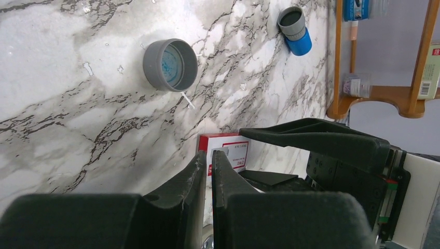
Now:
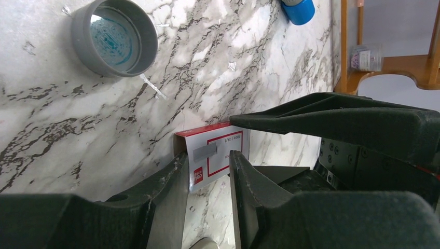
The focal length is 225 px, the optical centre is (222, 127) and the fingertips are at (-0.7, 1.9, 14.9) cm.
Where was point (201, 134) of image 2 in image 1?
[217, 137]
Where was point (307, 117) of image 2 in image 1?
[301, 136]
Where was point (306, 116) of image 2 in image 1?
[301, 135]
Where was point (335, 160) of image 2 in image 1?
[319, 172]
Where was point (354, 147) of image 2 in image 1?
[334, 160]
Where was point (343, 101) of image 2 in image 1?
[329, 127]
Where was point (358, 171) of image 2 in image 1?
[336, 179]
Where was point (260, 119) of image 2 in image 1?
[265, 133]
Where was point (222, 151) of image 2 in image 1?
[232, 154]
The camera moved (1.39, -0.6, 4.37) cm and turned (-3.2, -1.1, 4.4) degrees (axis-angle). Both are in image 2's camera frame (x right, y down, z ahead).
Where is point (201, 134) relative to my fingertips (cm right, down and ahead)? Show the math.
Match in image 1: (217, 137)
Lens distortion: small
Corrected for the turn = (217, 137) rotated by (3.2, 1.1, -4.4) degrees = (222, 125)
Parallax in x = 222 - 201 = 21 px
Pixels from centre = 222 - 222 = 0 px
Depth = (focal length * move right - pixels from centre * move ahead) / parallax = (225 * 1.39 - 0 * 4.37) / 21 = (312.75 - 0) / 21 = 312.75 / 21 = 14.9 cm
Right of the camera = (x - centre x) * depth / focal length = (201 - 222) * 14.9 / 225 = -1.4 cm
Down from the camera = (y - centre y) * depth / focal length = (134 - 127) * 14.9 / 225 = 0.5 cm
Offset = (right, down, depth) - fingertips = (-1.4, 0.5, 14.9) - (-0.7, 1.9, 14.9) = (-0.7, -1.4, 0.0) cm
If I closed now, would that point be between the fingertips? maybe
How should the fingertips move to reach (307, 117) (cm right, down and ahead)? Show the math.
Match in image 1: (301, 136)
Lens distortion: small
Corrected for the turn = (301, 136) rotated by (3.2, 1.1, -4.4) degrees = (306, 117)
Parallax in x = 306 - 307 = -1 px, too small to triangulate
Depth by eye ≈ 13.6 cm
Right of the camera = (x - centre x) * depth / focal length = (307 - 222) * 13.6 / 225 = 5.1 cm
Down from the camera = (y - centre y) * depth / focal length = (117 - 127) * 13.6 / 225 = -0.6 cm
Offset = (right, down, depth) - fingertips = (5.1, -0.6, 13.6) - (-0.7, 1.9, 14.9) = (5.8, -2.5, -1.3) cm
If I closed now, would that point be between the fingertips? no
